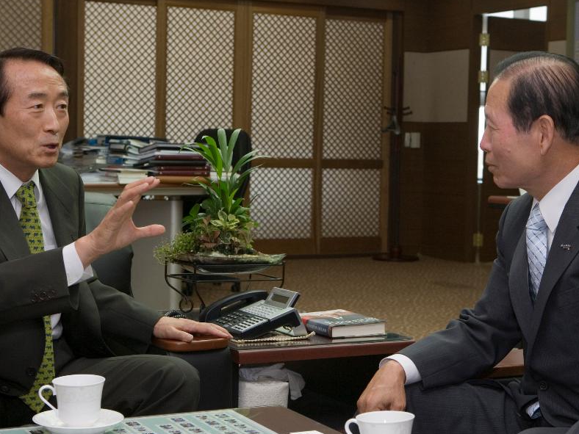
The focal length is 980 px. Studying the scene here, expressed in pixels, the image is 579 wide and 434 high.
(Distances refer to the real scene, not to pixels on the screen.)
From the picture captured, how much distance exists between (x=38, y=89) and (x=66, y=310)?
61 cm

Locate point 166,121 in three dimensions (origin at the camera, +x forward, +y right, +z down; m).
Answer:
(8.60, -1.08, -0.84)

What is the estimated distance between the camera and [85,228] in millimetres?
2911

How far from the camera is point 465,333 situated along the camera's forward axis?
238cm

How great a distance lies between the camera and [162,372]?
2502 mm

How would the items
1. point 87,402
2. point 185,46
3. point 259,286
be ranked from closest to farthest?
1. point 87,402
2. point 259,286
3. point 185,46

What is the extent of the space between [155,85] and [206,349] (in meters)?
6.11

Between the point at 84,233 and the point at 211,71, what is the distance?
19.7 feet

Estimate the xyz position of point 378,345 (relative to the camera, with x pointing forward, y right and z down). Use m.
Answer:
(2.90, 0.26, 0.38)

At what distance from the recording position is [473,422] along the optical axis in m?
2.30

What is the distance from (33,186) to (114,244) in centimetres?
51

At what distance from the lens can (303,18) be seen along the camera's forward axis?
9.07 m

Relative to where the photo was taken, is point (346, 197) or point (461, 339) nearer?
point (461, 339)

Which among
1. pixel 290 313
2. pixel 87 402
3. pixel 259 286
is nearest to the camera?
pixel 87 402

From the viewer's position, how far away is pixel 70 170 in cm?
287

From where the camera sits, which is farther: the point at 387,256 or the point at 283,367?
the point at 387,256

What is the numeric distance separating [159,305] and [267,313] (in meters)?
2.63

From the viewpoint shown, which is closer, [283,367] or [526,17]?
[283,367]

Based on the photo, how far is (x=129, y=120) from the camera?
8457mm

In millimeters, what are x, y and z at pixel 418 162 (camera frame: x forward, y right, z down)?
(9650, 1277, -539)

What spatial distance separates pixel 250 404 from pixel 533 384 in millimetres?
889

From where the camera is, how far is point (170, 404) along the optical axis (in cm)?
250

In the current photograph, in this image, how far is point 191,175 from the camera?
212 inches
